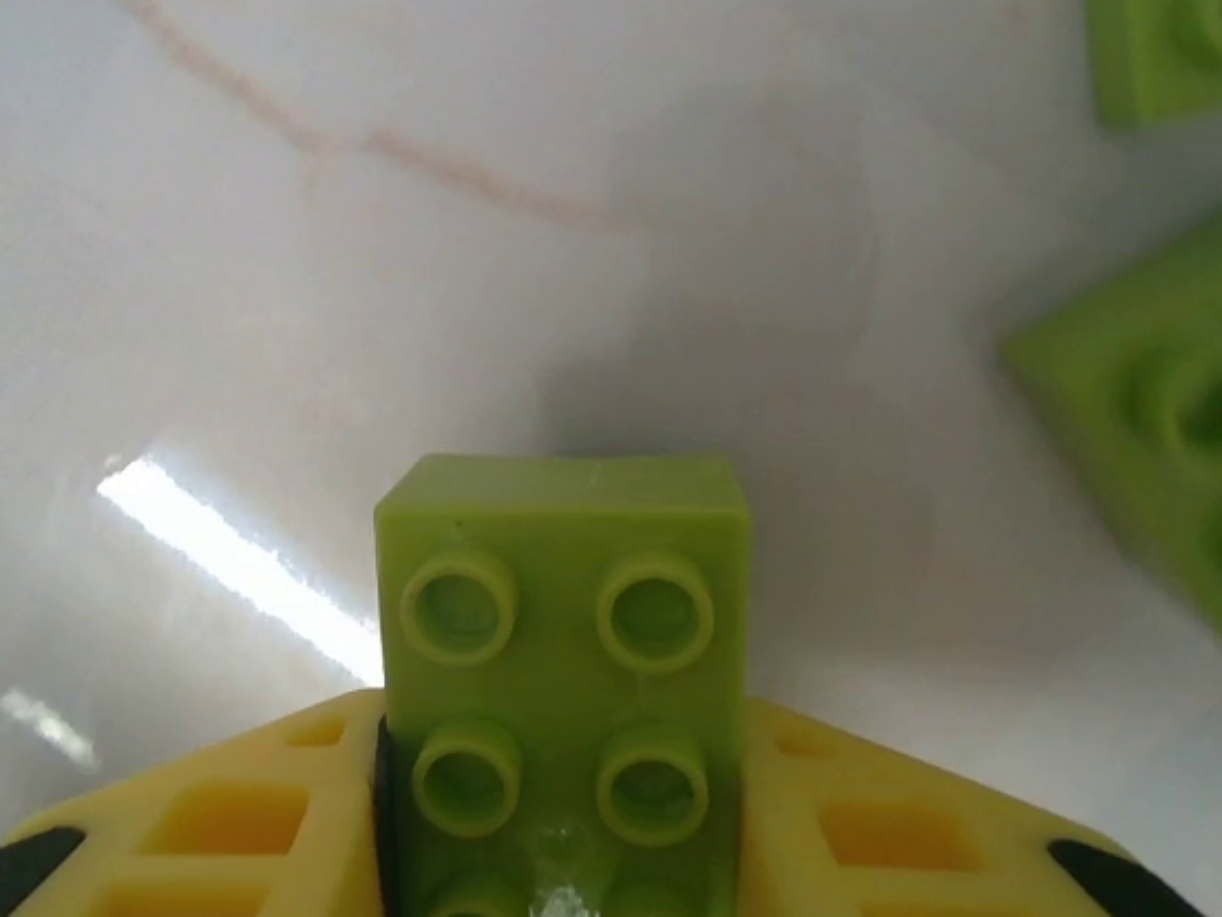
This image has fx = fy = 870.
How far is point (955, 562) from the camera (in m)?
0.10
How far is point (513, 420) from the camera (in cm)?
10.4
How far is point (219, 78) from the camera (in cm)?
9.9
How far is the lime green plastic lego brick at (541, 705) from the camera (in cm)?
7.6
